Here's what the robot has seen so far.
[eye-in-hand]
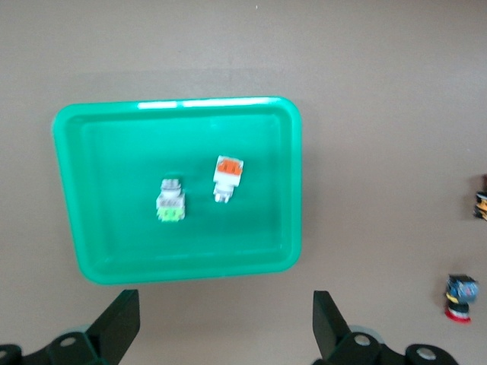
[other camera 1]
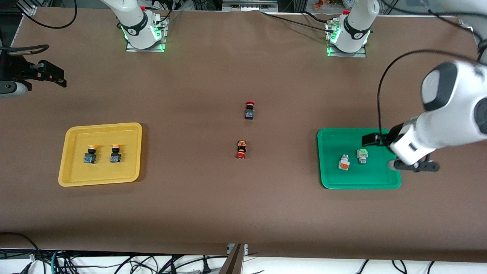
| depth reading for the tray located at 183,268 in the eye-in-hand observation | 45 cm |
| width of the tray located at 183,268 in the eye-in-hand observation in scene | 33 cm |
